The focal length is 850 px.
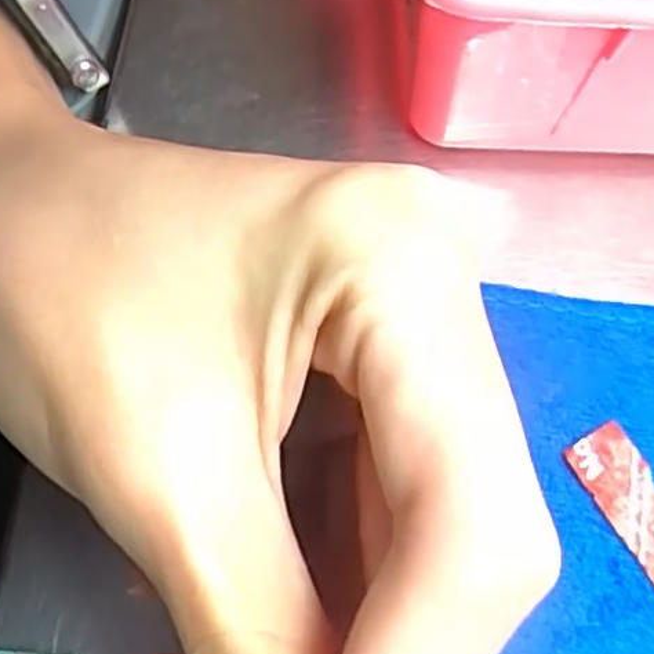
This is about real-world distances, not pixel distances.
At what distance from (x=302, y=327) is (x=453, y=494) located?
0.105ft

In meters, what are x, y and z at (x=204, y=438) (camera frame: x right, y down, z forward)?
(-0.017, 0.015, 0.121)

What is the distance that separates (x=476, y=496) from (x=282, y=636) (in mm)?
35

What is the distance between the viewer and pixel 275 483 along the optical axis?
0.125 metres

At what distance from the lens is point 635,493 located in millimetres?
180

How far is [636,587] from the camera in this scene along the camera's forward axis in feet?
0.573

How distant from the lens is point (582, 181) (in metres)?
0.212

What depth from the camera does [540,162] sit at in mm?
212

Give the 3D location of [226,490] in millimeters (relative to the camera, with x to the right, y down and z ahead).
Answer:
(-14, 22, 120)

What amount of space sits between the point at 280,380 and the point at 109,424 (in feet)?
0.080

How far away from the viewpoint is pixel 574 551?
0.177 meters

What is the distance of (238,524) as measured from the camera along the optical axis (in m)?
0.119

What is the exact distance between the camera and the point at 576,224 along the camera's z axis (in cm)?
20.3

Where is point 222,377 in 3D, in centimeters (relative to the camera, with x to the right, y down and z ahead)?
(-1.5, 0.7, 12.3)

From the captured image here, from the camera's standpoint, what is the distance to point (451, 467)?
99 mm

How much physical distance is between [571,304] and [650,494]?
0.043 m

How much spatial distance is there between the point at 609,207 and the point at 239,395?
12.1 centimetres
